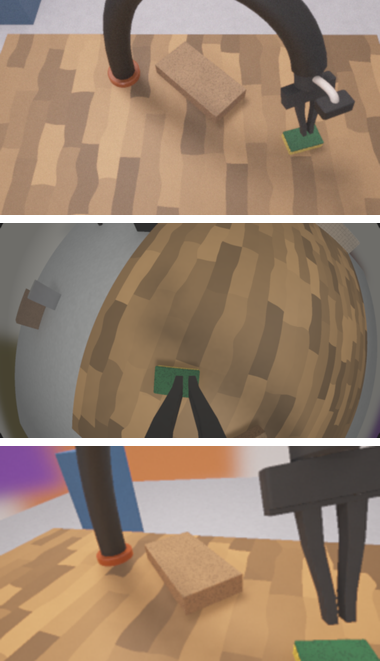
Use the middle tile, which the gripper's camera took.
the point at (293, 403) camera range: 232 mm
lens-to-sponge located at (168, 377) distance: 239 mm
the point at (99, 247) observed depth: 1500 mm
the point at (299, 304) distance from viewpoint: 281 mm
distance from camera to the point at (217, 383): 256 mm
